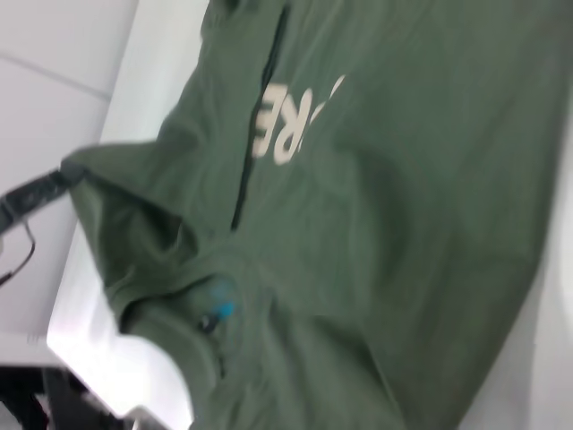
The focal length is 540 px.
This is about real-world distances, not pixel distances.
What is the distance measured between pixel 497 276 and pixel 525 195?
0.114 feet

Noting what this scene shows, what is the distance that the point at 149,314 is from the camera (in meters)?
0.481

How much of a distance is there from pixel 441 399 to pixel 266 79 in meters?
0.289

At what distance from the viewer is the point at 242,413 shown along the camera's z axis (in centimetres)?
34.6

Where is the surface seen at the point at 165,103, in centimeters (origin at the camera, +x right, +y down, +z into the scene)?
(-14.9, -13.6, 64.3)

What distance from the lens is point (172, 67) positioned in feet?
2.150

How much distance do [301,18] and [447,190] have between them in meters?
0.222

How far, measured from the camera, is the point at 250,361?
0.364 m

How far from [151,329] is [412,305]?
0.947ft

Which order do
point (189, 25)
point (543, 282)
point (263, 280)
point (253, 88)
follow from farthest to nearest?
point (189, 25) → point (253, 88) → point (263, 280) → point (543, 282)

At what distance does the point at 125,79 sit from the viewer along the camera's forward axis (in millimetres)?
851

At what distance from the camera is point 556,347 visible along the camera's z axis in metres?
0.202

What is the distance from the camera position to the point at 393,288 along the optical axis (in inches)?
10.12

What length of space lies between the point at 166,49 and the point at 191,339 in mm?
422

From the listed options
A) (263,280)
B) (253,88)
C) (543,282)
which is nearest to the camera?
(543,282)

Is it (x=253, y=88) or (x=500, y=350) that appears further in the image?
(x=253, y=88)

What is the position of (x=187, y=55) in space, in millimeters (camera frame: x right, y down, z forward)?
(-117, -184, 616)

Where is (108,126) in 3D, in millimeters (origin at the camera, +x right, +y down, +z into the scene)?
(-289, -146, 863)

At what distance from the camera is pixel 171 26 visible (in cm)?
70.4

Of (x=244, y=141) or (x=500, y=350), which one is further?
(x=244, y=141)

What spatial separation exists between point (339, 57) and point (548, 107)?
164 millimetres

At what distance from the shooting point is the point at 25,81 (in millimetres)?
872

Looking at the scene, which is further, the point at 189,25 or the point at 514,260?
the point at 189,25
